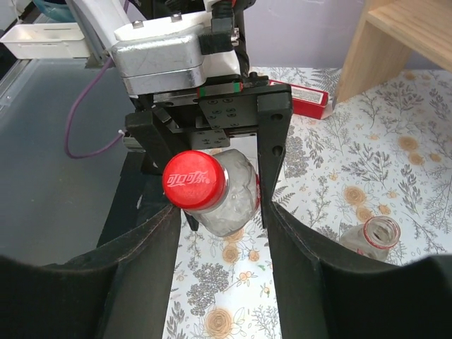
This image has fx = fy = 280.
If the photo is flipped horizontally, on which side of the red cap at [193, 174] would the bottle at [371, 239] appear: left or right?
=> Left
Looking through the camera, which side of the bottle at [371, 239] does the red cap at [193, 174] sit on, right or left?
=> Left
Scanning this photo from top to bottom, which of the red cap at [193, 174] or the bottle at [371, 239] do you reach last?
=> The bottle
